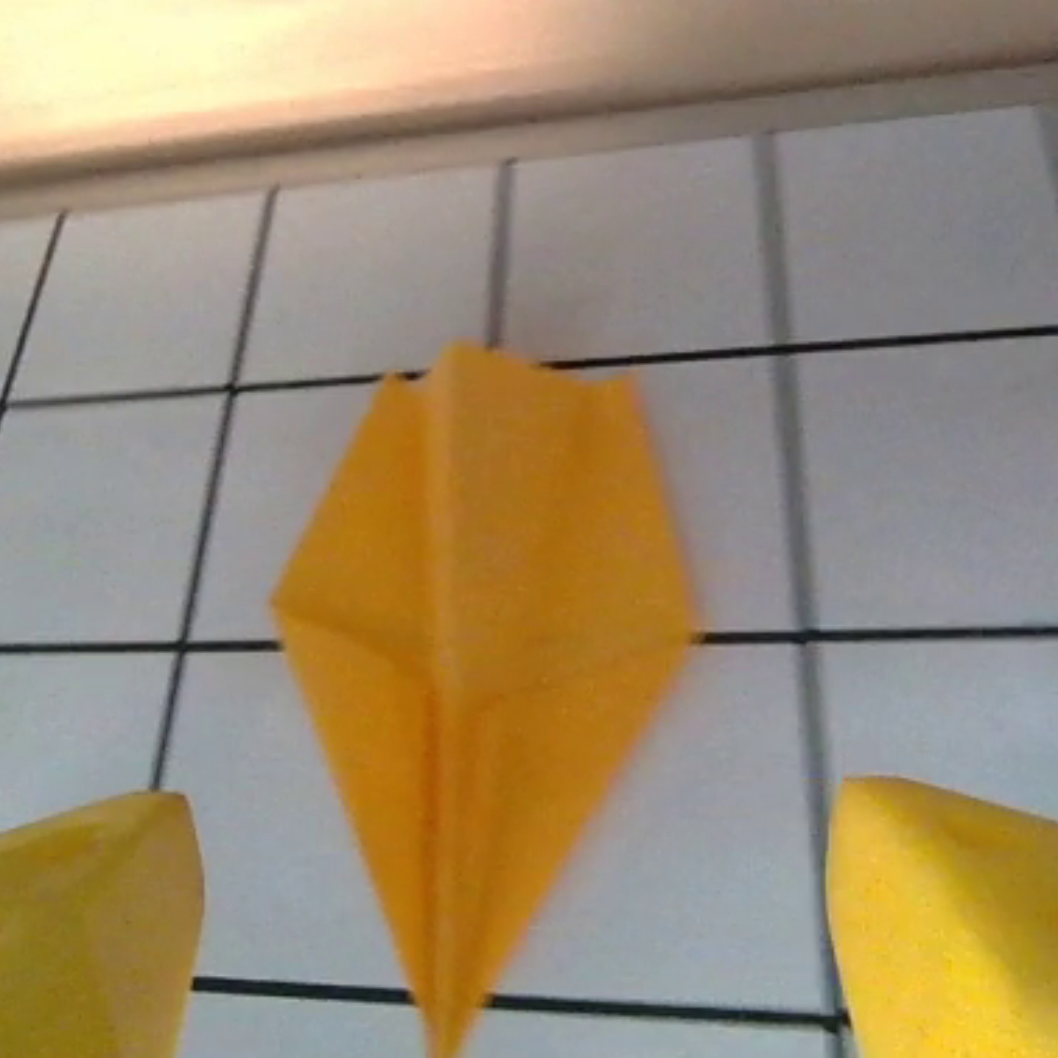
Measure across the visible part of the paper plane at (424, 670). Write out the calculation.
True size ≈ 11.5 cm
Opposite edges: (275, 592), (617, 771)
Apparent size = √((617 - 275)² + (771 - 592)²) = 386 px
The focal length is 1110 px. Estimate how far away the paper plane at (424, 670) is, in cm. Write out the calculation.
Distance = focal length × true size / apparent size = 1110 × 11.5 / 386 = 33.1 cm
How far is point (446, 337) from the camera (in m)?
0.404
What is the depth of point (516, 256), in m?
0.415
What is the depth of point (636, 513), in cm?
35.1
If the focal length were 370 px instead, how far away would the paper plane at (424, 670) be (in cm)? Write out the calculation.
Distance = focal length × true size / apparent size = 370 × 11.5 / 386 = 11.0 cm
